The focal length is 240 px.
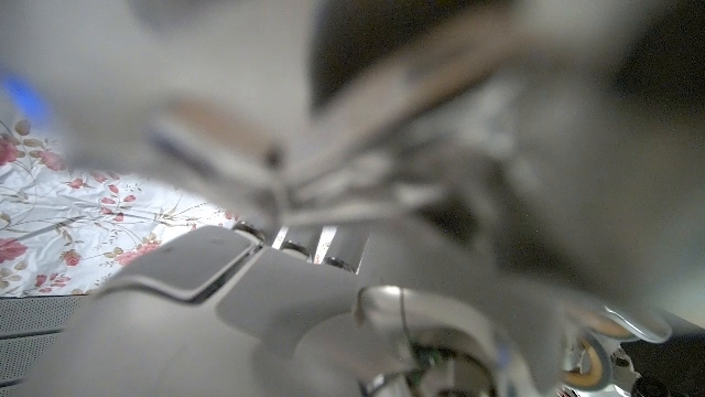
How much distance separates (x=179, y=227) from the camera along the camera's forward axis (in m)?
0.683

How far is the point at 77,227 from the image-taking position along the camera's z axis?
55.6cm

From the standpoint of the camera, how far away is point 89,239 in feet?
1.904

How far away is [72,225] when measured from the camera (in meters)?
0.548

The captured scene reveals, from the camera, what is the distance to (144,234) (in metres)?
0.642
